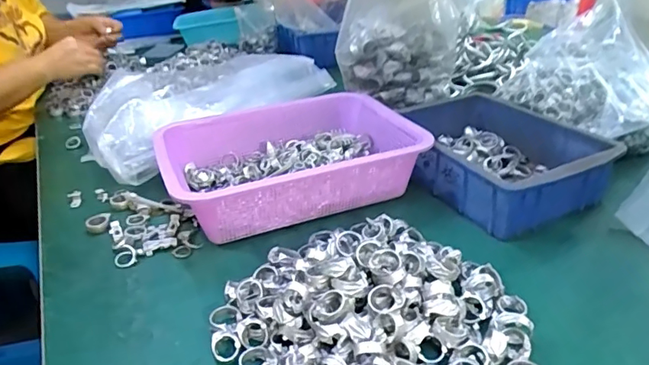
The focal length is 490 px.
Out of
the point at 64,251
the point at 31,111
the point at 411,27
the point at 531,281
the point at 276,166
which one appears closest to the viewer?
the point at 531,281

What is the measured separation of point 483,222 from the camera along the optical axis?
542mm

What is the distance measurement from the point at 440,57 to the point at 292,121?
25.1 cm

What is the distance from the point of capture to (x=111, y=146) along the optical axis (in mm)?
614

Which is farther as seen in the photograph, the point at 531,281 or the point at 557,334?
the point at 531,281

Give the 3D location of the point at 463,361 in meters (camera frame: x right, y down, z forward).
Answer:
(0.103, 0.133, 0.363)

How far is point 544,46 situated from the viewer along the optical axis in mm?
721

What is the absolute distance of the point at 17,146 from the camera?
972mm

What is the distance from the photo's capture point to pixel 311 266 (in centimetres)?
42.9

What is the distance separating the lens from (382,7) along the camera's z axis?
0.792 metres

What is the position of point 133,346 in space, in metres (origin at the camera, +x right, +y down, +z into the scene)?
(-0.162, 0.139, 0.416)

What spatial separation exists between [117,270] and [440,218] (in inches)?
14.38

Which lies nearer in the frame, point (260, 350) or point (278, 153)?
point (260, 350)

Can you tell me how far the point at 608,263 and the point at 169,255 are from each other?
45.2cm

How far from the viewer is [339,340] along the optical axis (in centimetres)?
37.0

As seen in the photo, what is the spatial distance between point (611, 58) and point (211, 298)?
652mm

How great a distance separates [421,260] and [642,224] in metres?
0.258

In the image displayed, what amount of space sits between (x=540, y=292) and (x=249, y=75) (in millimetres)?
497

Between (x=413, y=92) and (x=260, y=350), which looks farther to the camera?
(x=413, y=92)

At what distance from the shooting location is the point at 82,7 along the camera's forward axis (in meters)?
1.436

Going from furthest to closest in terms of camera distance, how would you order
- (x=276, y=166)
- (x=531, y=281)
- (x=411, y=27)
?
(x=411, y=27) > (x=276, y=166) > (x=531, y=281)

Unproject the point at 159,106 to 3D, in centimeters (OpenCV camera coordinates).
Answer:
(-23.1, -10.6, 68.3)

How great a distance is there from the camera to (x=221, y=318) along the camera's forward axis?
424 mm
